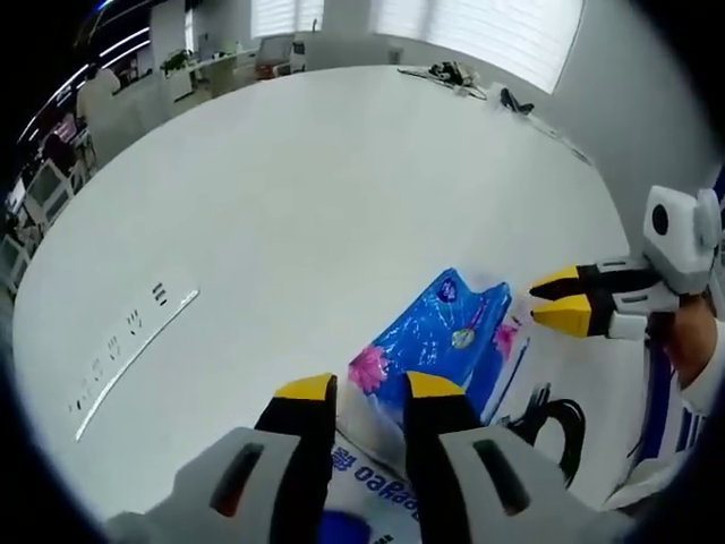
Question: Give the depth of the blue pack @ x=436, y=340 relative to the camera. Give it in meters.
Answer: 0.166

Question: Find the distance between the spot at x=476, y=449 and the camera. Give it in meters.
Answer: 0.054

Question: Please identify which of the white desk @ x=317, y=193 and the spot at x=492, y=120 is nearest the camera.
Answer: white desk @ x=317, y=193

Question: Assess if the spot at x=384, y=240 is at a larger distance from the camera than the spot at x=532, y=213.
Answer: No.

Question: How much distance separates the camera from the spot at x=330, y=167? Give it in meters.
Answer: 0.274

Question: Give me the range from the camera to the spot at x=366, y=186. Give it in meters.
Answer: 0.262

Question: depth of the spot at x=484, y=190
Give it in meters.
Answer: 0.297

